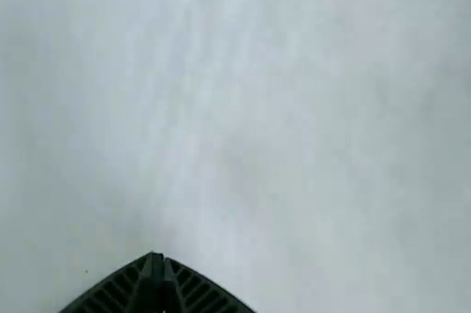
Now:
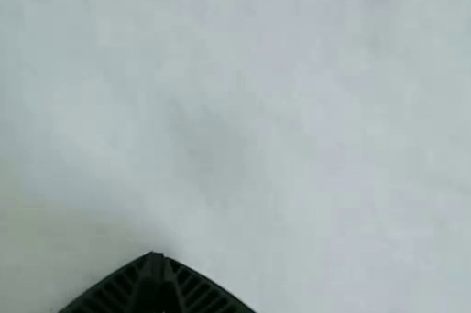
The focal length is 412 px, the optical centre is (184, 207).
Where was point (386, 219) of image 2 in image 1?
out of view
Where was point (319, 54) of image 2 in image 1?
out of view
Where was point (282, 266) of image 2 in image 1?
out of view
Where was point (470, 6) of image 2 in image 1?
out of view
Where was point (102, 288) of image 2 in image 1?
on the gripper
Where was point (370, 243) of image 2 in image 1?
out of view
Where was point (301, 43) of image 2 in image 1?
out of view
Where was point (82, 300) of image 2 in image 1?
on the gripper
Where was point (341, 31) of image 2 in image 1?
out of view
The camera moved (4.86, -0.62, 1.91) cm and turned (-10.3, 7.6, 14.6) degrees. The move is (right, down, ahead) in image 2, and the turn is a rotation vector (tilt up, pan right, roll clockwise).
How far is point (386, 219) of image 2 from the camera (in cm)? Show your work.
In image 1: out of view, so can't triangulate
Estimated depth: about 11.9 cm
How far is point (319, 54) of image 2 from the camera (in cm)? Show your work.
In image 1: out of view, so can't triangulate
Estimated depth: about 11.5 cm
